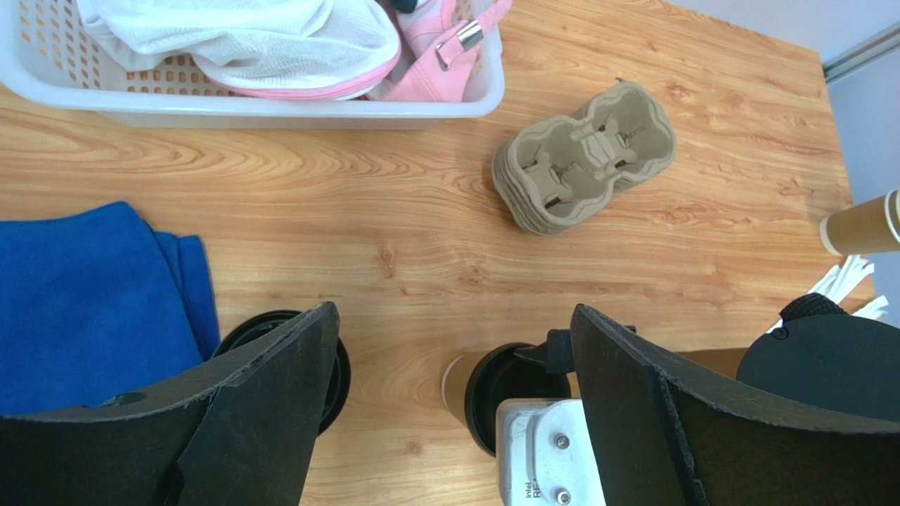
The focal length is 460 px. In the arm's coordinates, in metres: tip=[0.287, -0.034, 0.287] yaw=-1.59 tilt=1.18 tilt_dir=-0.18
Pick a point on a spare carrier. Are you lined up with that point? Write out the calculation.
Spare carrier: pixel (586, 153)
Where the gripper would land if lowered straight down: (343, 359)
Offset right in the picture: about 0.214 m
Offset up in the picture: about 0.203 m
Picture right, in the arm's axes = (cos(yaw), sin(yaw)) = (cos(-1.59), sin(-1.59)) = (-0.019, -1.000)
Picture up, in the arm's axes = (-sin(yaw), cos(yaw)) = (1.000, -0.019)
Move = offset right * picture right + offset up * picture up = 0.214 * (-0.019, -1.000) + 0.203 * (1.000, -0.019) = (0.199, -0.218) m
Target = tip + move = (0.287, -0.034) + (0.199, -0.218) = (0.486, -0.252) m
Length of the move = sqrt(0.199^2 + (-0.218)^2) = 0.295 m
Lined up (within 0.02 m)? 0.295 >= 0.02, so no
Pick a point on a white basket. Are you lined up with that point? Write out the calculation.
White basket: pixel (317, 109)
Where the gripper would land if lowered straight down: (343, 359)
Offset right in the picture: about -0.045 m
Offset up in the picture: about 0.169 m
Picture right, in the arm's axes = (cos(yaw), sin(yaw)) = (cos(-1.59), sin(-1.59)) = (-0.019, -1.000)
Picture up, in the arm's axes = (-sin(yaw), cos(yaw)) = (1.000, -0.019)
Move = offset right * picture right + offset up * picture up = -0.045 * (-0.019, -1.000) + 0.169 * (1.000, -0.019) = (0.170, 0.042) m
Target = tip + move = (0.287, -0.034) + (0.170, 0.042) = (0.457, 0.008) m
Length of the move = sqrt(0.170^2 + 0.042^2) = 0.175 m
Lined up (within 0.02 m)? 0.175 >= 0.02, so no
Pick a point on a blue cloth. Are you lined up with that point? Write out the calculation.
Blue cloth: pixel (95, 295)
Where the gripper would land if lowered straight down: (343, 359)
Offset right in the picture: about -0.179 m
Offset up in the picture: about 0.036 m
Picture right, in the arm's axes = (cos(yaw), sin(yaw)) = (cos(-1.59), sin(-1.59)) = (-0.019, -1.000)
Picture up, in the arm's axes = (-sin(yaw), cos(yaw)) = (1.000, -0.019)
Move = offset right * picture right + offset up * picture up = -0.179 * (-0.019, -1.000) + 0.036 * (1.000, -0.019) = (0.039, 0.178) m
Target = tip + move = (0.287, -0.034) + (0.039, 0.178) = (0.326, 0.144) m
Length of the move = sqrt(0.039^2 + 0.178^2) = 0.182 m
Lined up (within 0.02 m)? 0.182 >= 0.02, so no
